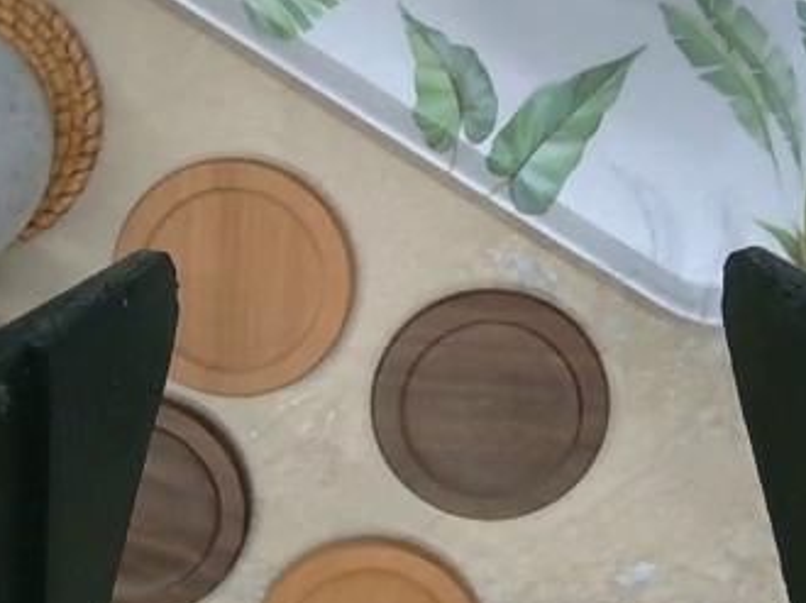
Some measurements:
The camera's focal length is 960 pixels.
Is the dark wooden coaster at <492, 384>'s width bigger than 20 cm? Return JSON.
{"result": false}
